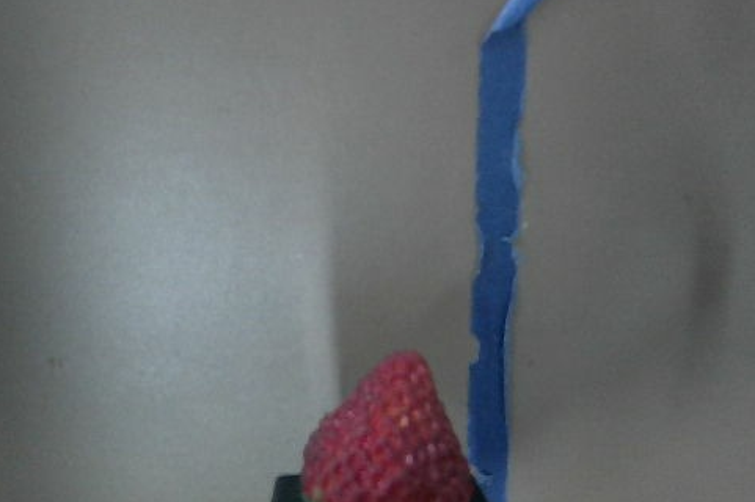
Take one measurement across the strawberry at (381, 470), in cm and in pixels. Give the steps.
Actual size ~ 3.0 cm
Edges: (307, 501), (457, 440)
Size in pixels = sqrt((457 - 307)**2 + (501 - 440)**2) = 162 px
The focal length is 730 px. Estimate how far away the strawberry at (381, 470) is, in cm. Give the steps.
Distance = focal length * actual size / size in pixels = 730 * 3.0 / 162 = 13.5 cm
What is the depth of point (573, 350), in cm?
17.0
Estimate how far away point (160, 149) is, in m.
0.167
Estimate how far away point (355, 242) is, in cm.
16.8
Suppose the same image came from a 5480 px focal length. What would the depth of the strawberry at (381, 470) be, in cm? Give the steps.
Distance = focal length * actual size / size in pixels = 5480 * 3.0 / 162 = 101.5 cm
